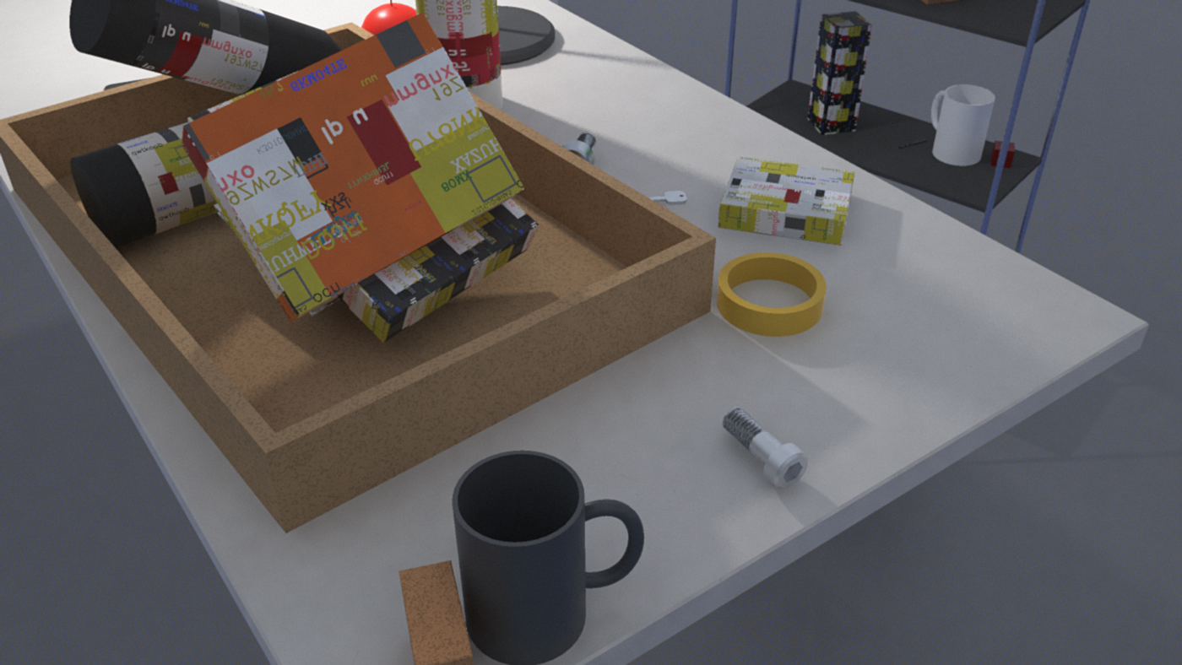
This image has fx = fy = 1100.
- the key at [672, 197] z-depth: 109 cm
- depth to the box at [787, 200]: 104 cm
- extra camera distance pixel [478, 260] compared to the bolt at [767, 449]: 13 cm
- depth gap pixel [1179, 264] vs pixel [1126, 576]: 77 cm
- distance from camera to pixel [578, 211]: 102 cm
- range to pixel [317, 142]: 85 cm
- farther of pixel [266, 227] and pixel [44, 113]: pixel [44, 113]
